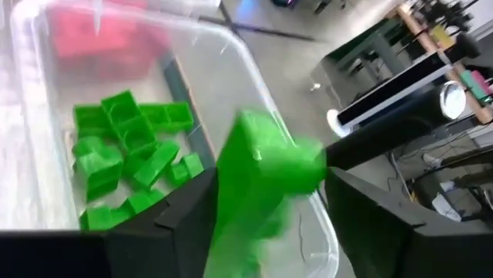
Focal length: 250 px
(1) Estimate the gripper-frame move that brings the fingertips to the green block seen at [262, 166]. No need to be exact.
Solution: Left by 4 millimeters; up by 13 millimeters; back by 11 millimeters
